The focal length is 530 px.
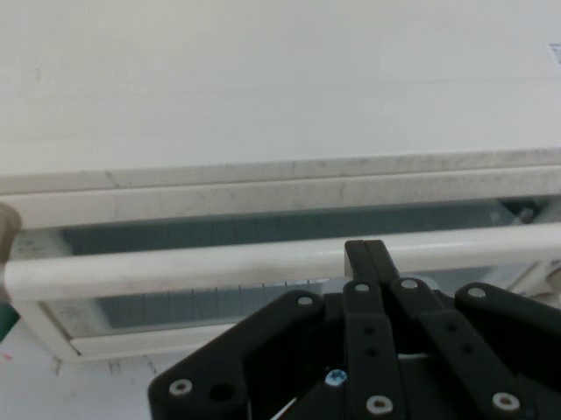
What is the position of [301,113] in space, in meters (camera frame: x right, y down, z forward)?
(0.011, -0.052, 0.288)

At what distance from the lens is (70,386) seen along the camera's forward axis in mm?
493

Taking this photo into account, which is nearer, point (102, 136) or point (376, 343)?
point (376, 343)

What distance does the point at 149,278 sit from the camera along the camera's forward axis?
0.834ft

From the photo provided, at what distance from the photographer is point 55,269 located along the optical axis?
0.248 m

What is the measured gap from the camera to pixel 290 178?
10.94 inches

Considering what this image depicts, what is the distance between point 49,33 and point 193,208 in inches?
5.49

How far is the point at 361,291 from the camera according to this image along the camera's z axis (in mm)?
146

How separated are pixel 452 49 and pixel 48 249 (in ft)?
0.904

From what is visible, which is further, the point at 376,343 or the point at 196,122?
the point at 196,122

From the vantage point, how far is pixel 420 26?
1.105ft

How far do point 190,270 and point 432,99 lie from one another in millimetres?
165

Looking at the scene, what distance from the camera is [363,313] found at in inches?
5.08

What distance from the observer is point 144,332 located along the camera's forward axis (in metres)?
0.462

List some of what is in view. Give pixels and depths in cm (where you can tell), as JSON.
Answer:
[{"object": "door glass", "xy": [176, 229]}, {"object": "pale handle bar", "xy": [220, 263], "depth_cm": 25.7}]

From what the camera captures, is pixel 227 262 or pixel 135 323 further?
pixel 135 323

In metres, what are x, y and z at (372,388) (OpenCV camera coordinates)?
(0.017, 0.033, 0.099)

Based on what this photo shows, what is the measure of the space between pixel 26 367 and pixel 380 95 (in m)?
0.415
